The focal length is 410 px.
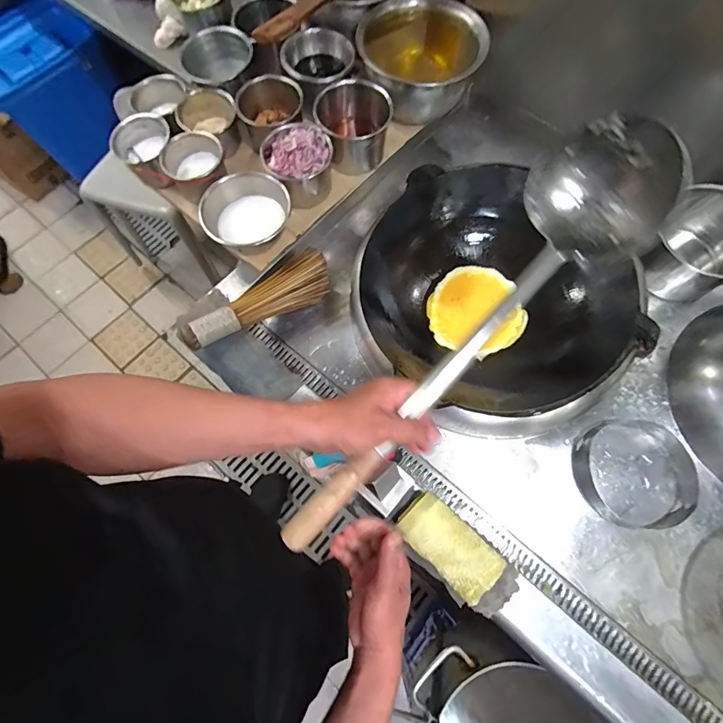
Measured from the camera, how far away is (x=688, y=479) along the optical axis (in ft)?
2.175

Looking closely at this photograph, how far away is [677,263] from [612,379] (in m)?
0.286

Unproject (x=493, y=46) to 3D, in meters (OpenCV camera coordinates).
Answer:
(0.305, -0.726, 0.937)

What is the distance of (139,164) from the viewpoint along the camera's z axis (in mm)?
800

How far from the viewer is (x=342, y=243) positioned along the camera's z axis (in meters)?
0.904

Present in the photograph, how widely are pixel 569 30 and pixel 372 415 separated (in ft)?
3.502

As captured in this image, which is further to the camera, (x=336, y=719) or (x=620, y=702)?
(x=620, y=702)

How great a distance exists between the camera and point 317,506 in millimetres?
404

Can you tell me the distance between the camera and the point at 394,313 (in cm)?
68.0

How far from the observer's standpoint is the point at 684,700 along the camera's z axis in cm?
61.1

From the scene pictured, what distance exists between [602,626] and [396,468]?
41.3 cm

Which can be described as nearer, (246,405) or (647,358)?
(246,405)

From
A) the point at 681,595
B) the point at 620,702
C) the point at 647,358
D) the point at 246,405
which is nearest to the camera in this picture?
the point at 246,405

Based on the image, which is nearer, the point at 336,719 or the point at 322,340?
the point at 336,719

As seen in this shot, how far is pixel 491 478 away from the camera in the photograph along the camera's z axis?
733 mm

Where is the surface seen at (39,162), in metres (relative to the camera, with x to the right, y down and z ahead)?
(-1.314, -0.813, 1.661)

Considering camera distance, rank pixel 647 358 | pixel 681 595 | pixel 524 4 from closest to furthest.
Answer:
pixel 681 595 < pixel 647 358 < pixel 524 4

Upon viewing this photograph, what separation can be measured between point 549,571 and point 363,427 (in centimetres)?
51.8

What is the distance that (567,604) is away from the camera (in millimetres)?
661

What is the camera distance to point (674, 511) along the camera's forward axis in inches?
27.29

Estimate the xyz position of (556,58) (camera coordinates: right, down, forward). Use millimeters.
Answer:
(465, -720, 968)

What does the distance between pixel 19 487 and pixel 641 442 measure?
1430 millimetres

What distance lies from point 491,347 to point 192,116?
2.631 feet
